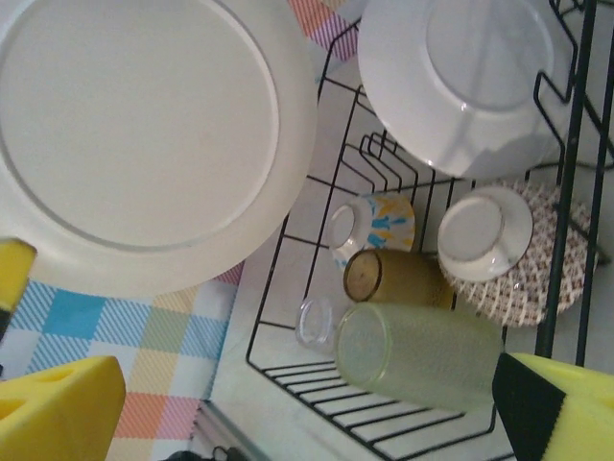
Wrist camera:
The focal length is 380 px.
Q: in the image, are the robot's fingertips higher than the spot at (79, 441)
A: Yes.
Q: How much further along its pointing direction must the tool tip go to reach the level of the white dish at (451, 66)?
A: About 24.7 cm.
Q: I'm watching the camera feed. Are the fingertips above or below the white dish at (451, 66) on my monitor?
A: Below.
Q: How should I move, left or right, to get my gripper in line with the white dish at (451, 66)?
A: Right.
